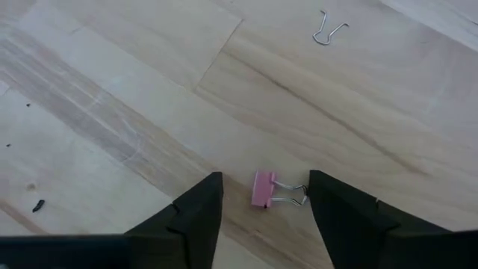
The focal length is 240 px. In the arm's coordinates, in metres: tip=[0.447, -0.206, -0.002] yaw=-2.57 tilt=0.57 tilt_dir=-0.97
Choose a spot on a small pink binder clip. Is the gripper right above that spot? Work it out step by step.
Small pink binder clip: pixel (263, 189)
Going straight down, the gripper lands at: (263, 179)
Offset right in the picture ~ 0.000 m
Offset up in the picture ~ -0.005 m
Picture right, in the arm's axes = (cos(yaw), sin(yaw)) = (cos(-2.57), sin(-2.57)) = (-0.841, -0.541)
Picture up, in the arm's axes = (-sin(yaw), cos(yaw)) = (0.541, -0.841)
Move = offset right * picture right + offset up * picture up = 0.000 * (-0.841, -0.541) + (-0.005) * (0.541, -0.841) = (-0.003, 0.004) m
Target = tip + move = (0.447, -0.206) + (-0.003, 0.004) = (0.444, -0.202) m
Distance to move = sqrt((-0.003)**2 + 0.004**2) = 0.005 m
Lined up (within 0.02 m)? 0.005 < 0.02, so yes
